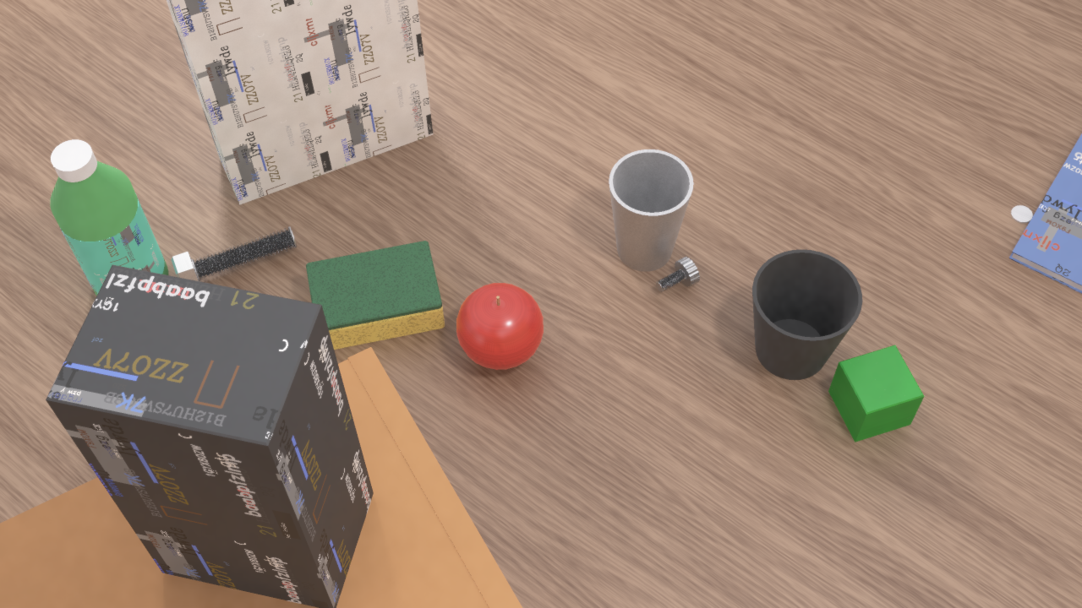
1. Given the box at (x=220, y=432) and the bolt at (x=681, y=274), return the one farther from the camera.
The bolt.
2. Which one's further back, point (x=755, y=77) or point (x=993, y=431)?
Point (x=755, y=77).
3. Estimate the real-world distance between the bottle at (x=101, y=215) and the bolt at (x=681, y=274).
18.1 inches.
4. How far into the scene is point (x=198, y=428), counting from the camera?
18.7 inches.
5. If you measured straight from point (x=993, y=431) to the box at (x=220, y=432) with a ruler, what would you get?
28.4 inches.
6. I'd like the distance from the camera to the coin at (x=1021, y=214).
44.7 inches.
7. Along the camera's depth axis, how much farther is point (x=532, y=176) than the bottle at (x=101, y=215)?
6.7 inches.
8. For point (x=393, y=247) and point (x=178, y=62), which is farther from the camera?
Point (x=178, y=62).
